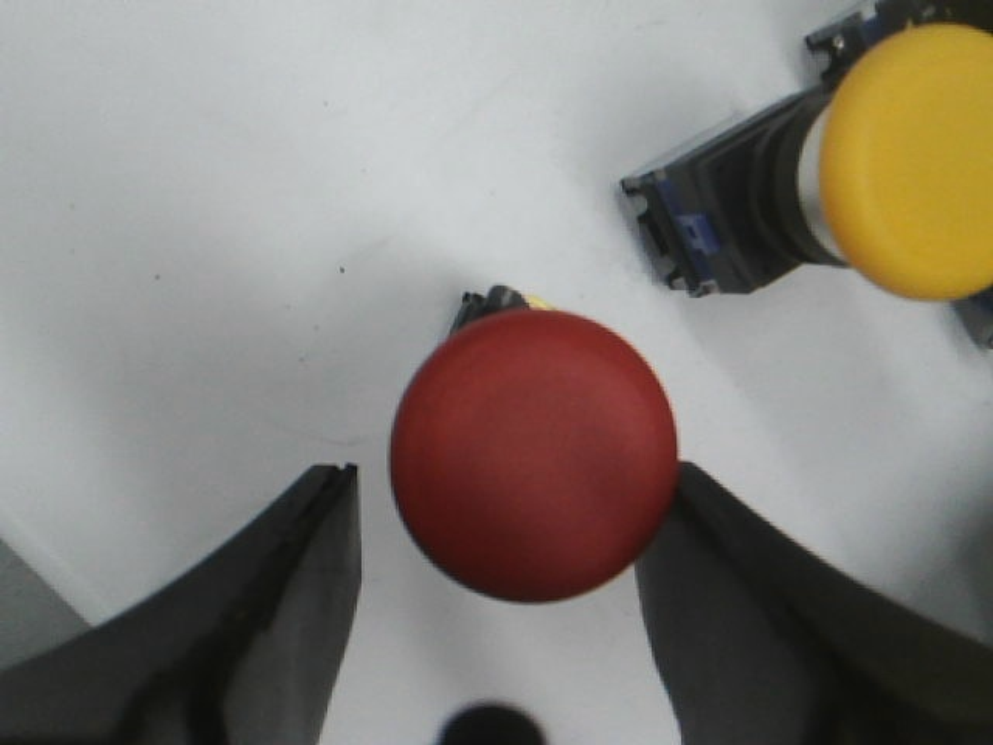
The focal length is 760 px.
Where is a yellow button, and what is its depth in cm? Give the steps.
Position in the image: (908, 132)
Edges: (906, 31), (906, 295)
Apparent size = 295 - 31 = 264 px
True size ~ 3.7 cm
Depth = focal length * true size / apparent size = 760 * 3.7 / 264 = 10.7 cm
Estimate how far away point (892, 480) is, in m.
0.200
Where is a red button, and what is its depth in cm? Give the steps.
Position in the image: (532, 457)
Edges: (533, 311), (533, 599)
Apparent size = 599 - 311 = 288 px
True size ~ 3.9 cm
Depth = focal length * true size / apparent size = 760 * 3.9 / 288 = 10.3 cm
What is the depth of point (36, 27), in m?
0.149
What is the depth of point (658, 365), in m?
0.184
